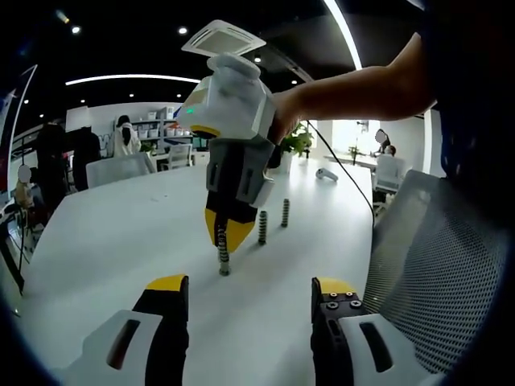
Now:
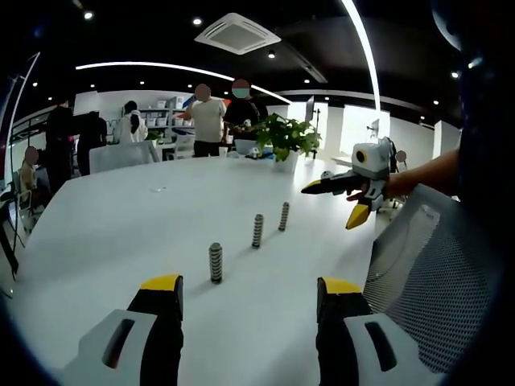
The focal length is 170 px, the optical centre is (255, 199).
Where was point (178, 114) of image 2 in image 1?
[169, 124]
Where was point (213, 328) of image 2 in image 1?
[230, 321]
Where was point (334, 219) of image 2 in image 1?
[333, 213]
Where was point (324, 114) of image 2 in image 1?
hidden
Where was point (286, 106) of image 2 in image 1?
hidden
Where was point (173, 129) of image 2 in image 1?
[165, 140]
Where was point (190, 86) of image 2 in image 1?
[179, 96]
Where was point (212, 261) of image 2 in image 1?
[220, 255]
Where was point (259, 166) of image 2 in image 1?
hidden
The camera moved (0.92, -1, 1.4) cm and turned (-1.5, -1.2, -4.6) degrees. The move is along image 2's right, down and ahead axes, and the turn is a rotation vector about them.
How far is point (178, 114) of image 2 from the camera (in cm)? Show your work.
Same point in image 1: (169, 124)
Lens distortion: too large to triangulate
Estimated depth ≈ 466.9 cm
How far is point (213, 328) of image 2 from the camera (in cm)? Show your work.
Same point in image 1: (230, 321)
Lens distortion: too large to triangulate
Estimated depth ≈ 13.3 cm
